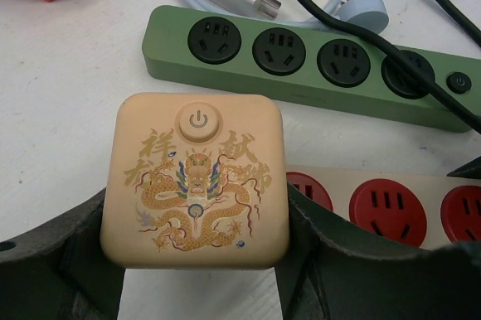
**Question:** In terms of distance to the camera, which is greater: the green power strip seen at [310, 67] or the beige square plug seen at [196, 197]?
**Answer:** green power strip

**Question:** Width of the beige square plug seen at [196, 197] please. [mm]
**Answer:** 55

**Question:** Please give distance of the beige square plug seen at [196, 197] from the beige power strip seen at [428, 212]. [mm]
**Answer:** 127

